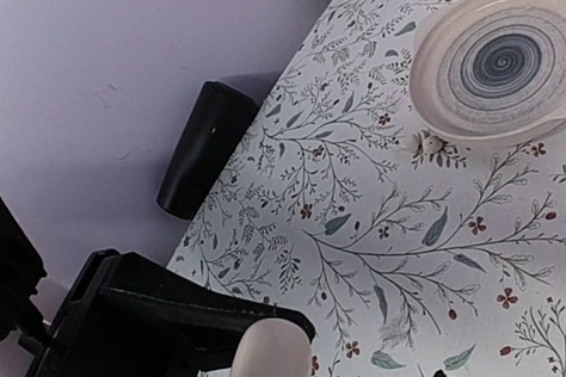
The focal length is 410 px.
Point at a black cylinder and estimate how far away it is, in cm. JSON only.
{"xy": [222, 116], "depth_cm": 58.4}
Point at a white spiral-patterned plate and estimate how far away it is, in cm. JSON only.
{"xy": [509, 65], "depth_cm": 31.5}
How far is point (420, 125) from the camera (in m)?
0.372
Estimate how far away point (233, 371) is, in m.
0.104
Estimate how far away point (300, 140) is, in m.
0.503
